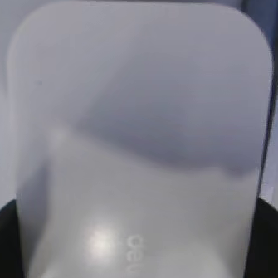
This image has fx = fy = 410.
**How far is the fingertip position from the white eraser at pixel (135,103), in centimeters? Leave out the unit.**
4.2

